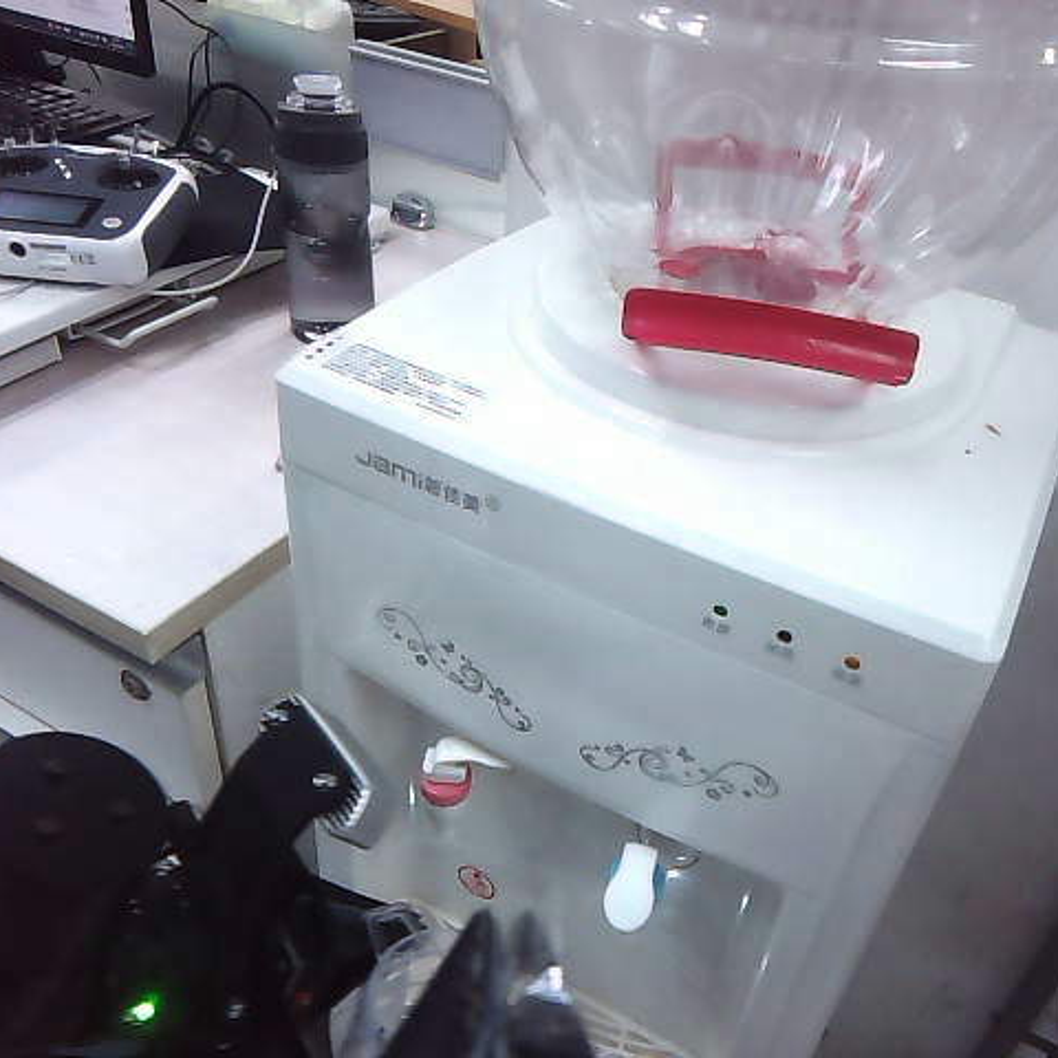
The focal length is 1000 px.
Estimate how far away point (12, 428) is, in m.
0.714
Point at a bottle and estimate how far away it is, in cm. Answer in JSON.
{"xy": [320, 137], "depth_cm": 75.5}
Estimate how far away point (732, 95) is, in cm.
31.4
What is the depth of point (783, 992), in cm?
45.4
